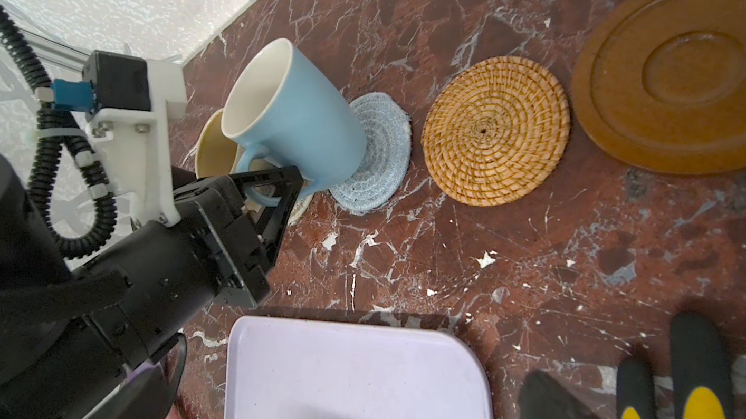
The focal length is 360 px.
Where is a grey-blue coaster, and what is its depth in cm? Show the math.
Pixel: (378, 170)
Opposite edges: (360, 215), (388, 95)
Apparent span = √((388 − 360)² + (215 − 95)²) = 123 px
True span ≈ 10.9 cm
Distance from the camera = focal length × true span / apparent span = 360 × 10.9 / 123 = 31.9 cm
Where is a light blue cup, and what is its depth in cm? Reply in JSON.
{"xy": [300, 122], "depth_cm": 25.5}
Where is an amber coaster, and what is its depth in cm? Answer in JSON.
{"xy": [717, 65], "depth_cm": 18.6}
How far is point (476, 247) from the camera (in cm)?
26.3
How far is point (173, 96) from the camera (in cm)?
20.6
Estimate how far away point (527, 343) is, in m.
0.230
